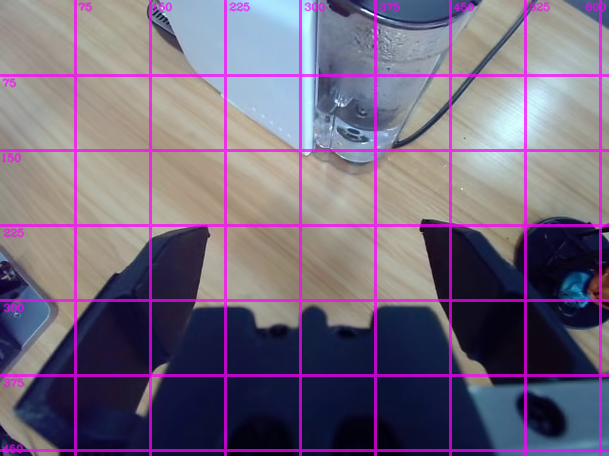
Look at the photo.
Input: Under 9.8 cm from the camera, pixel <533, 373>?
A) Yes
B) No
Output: A) Yes
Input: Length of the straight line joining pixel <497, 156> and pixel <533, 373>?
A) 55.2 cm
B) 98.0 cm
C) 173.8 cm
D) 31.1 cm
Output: D) 31.1 cm
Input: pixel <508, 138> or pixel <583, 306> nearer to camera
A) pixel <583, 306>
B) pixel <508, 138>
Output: A) pixel <583, 306>
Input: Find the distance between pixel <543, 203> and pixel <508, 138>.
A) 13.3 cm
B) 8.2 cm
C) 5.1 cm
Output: B) 8.2 cm
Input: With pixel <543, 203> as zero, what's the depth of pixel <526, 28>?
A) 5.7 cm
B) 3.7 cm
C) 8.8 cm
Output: A) 5.7 cm
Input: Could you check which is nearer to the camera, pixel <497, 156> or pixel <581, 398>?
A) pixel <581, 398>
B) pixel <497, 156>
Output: A) pixel <581, 398>
